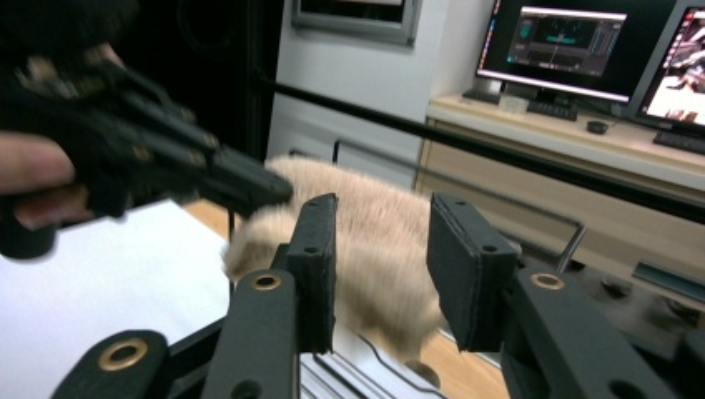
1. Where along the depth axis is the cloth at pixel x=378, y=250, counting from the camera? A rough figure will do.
Close to 0.16 metres.
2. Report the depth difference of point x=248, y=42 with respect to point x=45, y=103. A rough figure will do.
It's 1.31 metres deeper.
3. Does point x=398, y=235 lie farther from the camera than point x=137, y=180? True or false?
true
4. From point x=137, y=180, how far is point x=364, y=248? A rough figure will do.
approx 0.10 metres
